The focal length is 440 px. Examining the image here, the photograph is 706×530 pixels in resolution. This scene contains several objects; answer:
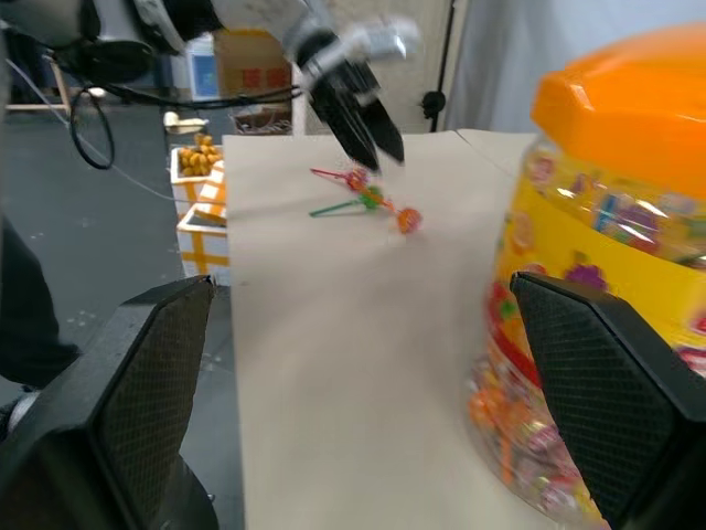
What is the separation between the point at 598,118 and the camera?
140 millimetres

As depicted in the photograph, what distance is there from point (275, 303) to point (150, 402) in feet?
0.949

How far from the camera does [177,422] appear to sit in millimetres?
78

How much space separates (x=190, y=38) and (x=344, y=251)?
22.6 centimetres

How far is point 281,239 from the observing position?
1.446ft

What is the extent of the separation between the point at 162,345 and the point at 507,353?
17.4cm

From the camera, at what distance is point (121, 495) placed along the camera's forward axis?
0.062 m

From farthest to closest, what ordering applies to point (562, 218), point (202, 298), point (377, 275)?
point (377, 275) > point (562, 218) > point (202, 298)

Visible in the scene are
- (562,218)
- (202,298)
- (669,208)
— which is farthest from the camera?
(562,218)

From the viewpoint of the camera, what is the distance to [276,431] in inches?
10.04

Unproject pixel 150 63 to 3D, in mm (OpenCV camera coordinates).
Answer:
(-152, -154, 335)

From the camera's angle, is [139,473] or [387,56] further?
[387,56]

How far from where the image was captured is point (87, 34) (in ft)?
0.997

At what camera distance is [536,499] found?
223mm

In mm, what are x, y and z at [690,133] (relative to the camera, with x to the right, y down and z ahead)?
(99, -37, 123)

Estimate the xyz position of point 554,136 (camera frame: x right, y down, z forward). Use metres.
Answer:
(0.078, -0.047, 0.162)

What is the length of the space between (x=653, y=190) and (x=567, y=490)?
15.3cm

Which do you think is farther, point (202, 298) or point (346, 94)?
point (346, 94)

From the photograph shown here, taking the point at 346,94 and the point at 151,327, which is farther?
the point at 346,94

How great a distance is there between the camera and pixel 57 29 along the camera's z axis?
0.951ft

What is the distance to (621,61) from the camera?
0.151 meters

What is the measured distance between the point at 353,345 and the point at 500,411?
0.392 ft
